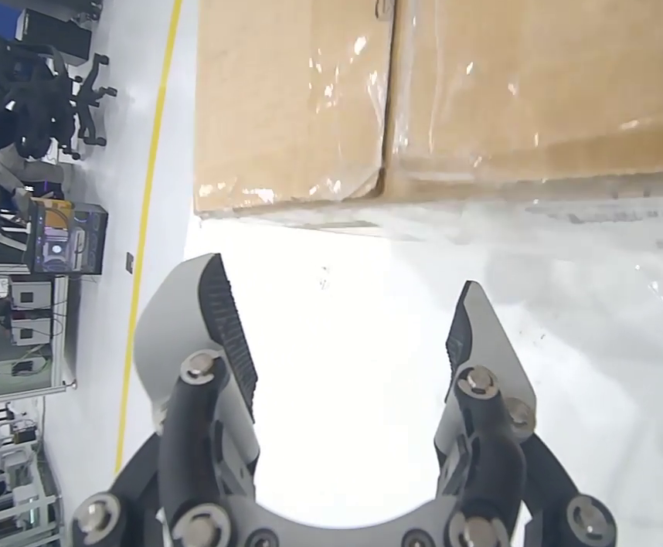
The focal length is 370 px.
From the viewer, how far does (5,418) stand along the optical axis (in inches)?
190.46

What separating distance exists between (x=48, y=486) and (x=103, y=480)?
1984mm

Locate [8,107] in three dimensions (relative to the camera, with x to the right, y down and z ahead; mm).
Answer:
(-2119, -1092, 2390)

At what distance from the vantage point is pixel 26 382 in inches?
119.21

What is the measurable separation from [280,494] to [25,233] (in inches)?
119.45

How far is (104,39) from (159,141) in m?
1.47

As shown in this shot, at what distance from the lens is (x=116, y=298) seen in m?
2.53

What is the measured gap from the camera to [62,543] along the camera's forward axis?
376.8 centimetres

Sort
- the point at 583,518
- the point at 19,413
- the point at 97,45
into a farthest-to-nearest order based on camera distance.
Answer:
the point at 19,413
the point at 97,45
the point at 583,518

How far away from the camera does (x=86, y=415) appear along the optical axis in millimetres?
3056

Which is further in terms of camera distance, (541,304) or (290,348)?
(290,348)

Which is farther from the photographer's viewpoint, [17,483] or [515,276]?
[17,483]

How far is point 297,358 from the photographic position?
1.278ft

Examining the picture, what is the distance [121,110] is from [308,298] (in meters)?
2.74

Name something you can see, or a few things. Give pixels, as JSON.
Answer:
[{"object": "box", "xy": [520, 29]}]

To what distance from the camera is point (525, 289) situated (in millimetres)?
235

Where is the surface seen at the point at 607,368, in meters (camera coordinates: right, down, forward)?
(0.161, 0.055, 0.202)

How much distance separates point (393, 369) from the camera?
0.31 m
